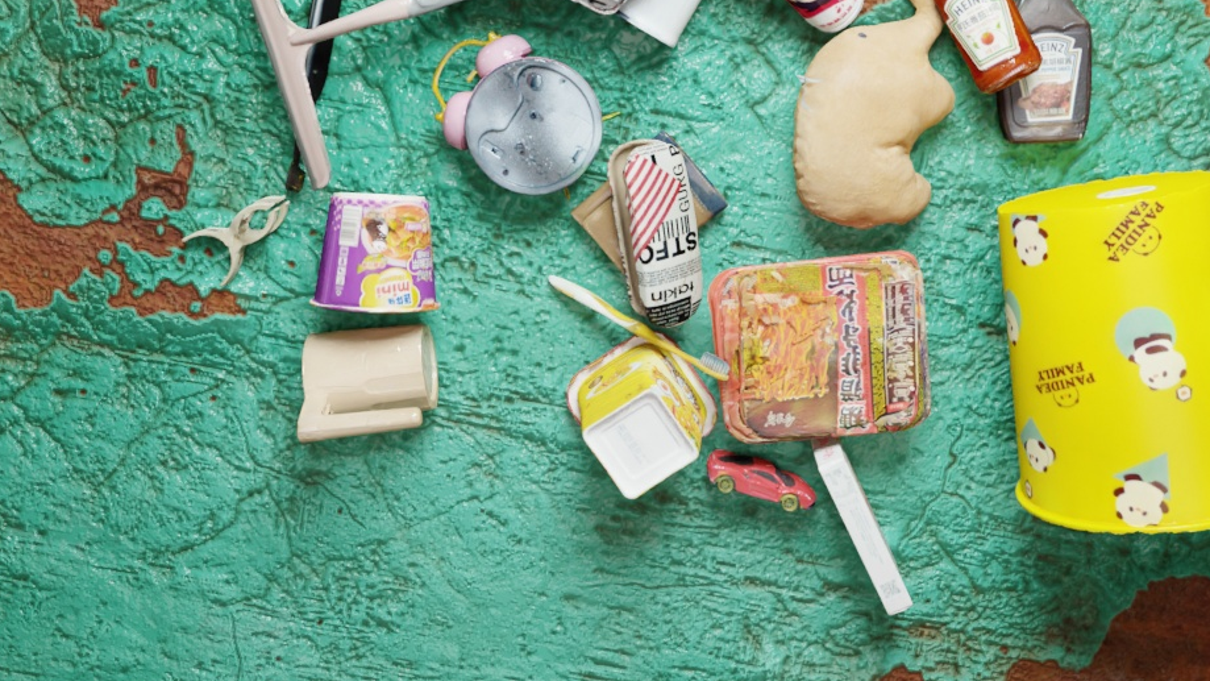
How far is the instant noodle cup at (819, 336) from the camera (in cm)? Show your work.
Edge pixels: (713, 347), (927, 347)
Actual size ≈ 19.1 cm
Apparent size = 927 − 713 = 214 px
Focal length ≈ 1210 px
Distance = focal length × actual size ÷ apparent size = 1210 × 19.1 ÷ 214 = 108.0 cm
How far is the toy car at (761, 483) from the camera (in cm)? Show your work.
Edge pixels: (707, 465), (816, 496)
Actual size ≈ 10.5 cm
Apparent size = √((816 − 707)² + (496 − 465)²) = 113 px
Distance = focal length × actual size ÷ apparent size = 1210 × 10.5 ÷ 113 = 112.4 cm
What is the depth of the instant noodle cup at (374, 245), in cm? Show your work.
Edge pixels: (311, 301), (437, 301)
Actual size ≈ 11.0 cm
Apparent size = 437 − 311 = 126 px
Distance = focal length × actual size ÷ apparent size = 1210 × 11.0 ÷ 126 = 105.6 cm
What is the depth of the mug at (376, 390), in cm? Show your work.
Edge pixels: (302, 380), (438, 380)
Actual size ≈ 12.0 cm
Apparent size = 438 − 302 = 136 px
Distance = focal length × actual size ÷ apparent size = 1210 × 12.0 ÷ 136 = 106.8 cm
